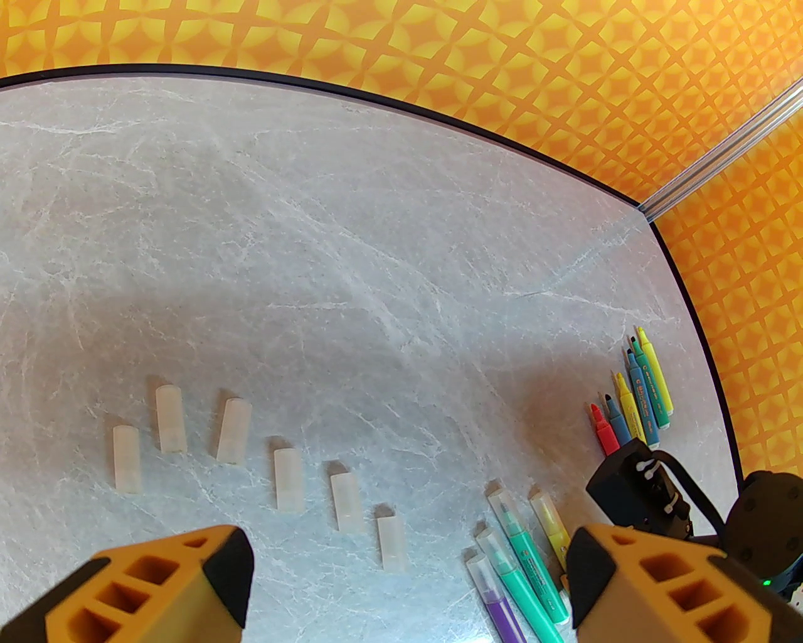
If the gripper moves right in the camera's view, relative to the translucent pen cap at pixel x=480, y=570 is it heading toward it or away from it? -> toward it
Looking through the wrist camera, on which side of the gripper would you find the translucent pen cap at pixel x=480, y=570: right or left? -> right
